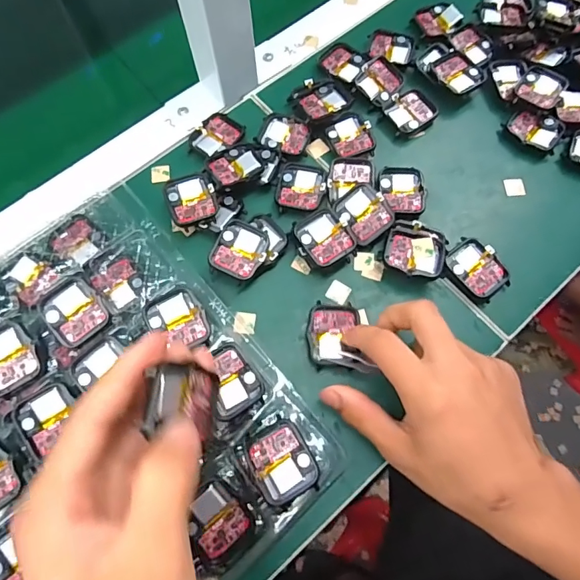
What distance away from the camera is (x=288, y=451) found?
29.9 centimetres

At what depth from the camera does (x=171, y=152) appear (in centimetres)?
39.0

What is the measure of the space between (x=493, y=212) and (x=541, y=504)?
212 mm

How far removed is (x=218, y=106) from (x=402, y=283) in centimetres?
22.3

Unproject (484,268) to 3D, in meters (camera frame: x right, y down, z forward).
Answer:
(0.147, -0.018, 0.350)

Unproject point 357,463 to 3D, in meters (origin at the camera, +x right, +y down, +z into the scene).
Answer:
(0.045, 0.115, 0.322)

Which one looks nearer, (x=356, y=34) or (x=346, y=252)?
(x=346, y=252)

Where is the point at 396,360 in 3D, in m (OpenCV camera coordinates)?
(0.064, 0.041, 0.282)

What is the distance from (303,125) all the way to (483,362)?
0.778 ft

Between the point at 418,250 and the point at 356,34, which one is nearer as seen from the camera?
the point at 418,250

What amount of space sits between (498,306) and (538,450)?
10.3cm

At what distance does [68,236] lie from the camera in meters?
0.351

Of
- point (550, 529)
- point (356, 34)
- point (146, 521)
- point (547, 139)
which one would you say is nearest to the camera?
point (146, 521)

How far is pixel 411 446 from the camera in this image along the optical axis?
11.33 inches

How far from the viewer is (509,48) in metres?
0.400

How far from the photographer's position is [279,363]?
13.13 inches

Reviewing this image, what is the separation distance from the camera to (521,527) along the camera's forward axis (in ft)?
0.905

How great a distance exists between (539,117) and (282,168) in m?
0.227

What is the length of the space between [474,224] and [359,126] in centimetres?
12.7

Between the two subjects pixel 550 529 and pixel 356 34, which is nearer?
pixel 550 529

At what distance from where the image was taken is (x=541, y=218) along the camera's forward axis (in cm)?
37.6

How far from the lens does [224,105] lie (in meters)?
0.398

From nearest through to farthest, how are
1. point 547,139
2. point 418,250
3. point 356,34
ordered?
1. point 418,250
2. point 547,139
3. point 356,34
